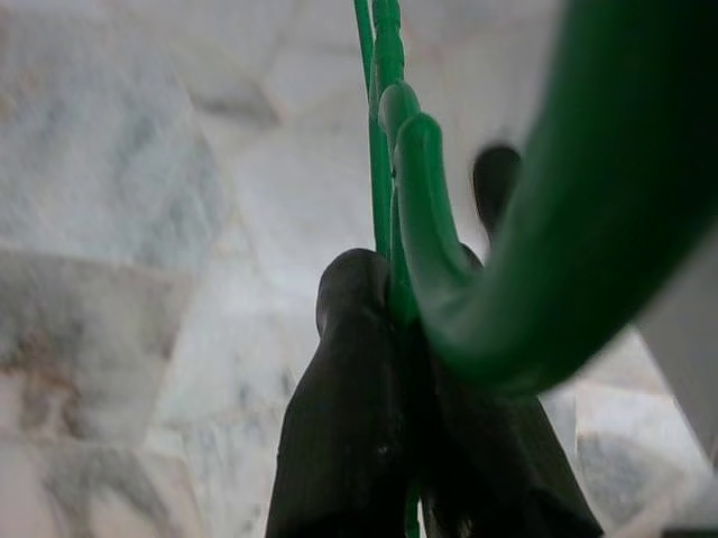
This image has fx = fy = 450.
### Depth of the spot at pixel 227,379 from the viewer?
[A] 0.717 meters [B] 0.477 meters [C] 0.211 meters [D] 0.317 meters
A

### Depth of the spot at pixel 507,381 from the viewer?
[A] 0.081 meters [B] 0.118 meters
A

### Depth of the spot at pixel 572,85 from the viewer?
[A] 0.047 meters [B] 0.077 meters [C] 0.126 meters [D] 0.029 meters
B

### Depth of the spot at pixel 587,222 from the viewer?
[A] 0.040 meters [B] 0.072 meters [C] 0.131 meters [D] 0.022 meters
B

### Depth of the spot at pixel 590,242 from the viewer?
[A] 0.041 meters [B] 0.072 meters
B

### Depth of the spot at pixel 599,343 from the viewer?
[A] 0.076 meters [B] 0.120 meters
A

